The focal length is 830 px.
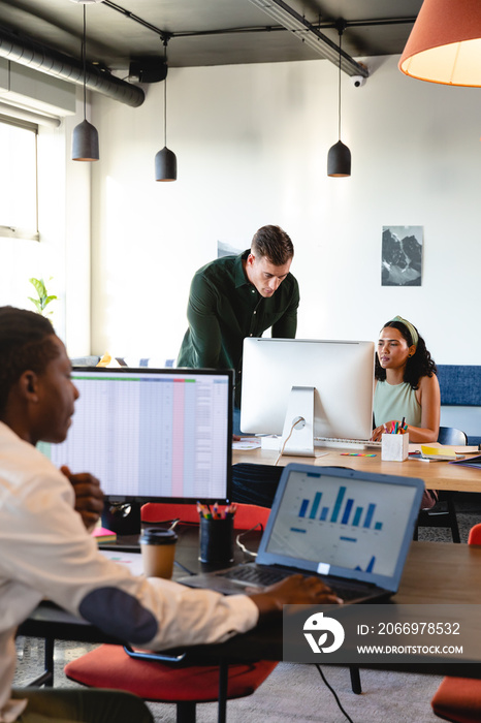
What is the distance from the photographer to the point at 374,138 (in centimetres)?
716

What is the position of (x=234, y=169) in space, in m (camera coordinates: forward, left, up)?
(7.56, 0.05, 1.75)

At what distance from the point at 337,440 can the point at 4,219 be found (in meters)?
4.82

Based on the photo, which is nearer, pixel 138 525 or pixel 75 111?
pixel 138 525

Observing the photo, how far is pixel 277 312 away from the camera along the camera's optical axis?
4.08 meters

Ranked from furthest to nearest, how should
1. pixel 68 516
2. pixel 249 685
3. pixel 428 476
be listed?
1. pixel 428 476
2. pixel 249 685
3. pixel 68 516

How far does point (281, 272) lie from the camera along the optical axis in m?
3.72

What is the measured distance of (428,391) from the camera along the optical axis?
13.2 ft

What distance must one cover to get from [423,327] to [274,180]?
6.18 ft

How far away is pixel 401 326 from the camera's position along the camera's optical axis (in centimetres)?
409

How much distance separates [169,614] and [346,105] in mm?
6592

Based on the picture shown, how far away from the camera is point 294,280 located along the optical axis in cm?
414

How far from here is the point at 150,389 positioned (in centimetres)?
208

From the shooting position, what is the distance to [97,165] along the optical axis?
317 inches

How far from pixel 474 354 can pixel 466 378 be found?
266mm

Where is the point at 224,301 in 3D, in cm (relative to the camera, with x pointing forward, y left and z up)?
(390, 8, 28)

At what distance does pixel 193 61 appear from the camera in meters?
7.51

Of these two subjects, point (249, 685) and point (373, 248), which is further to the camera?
point (373, 248)

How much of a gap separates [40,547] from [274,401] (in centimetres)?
212

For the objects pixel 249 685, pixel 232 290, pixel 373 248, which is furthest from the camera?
pixel 373 248

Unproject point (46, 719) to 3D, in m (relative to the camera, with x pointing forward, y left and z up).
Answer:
(1.47, 0.34, -0.63)

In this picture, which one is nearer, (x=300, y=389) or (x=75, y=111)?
(x=300, y=389)

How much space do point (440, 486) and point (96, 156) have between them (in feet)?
13.7
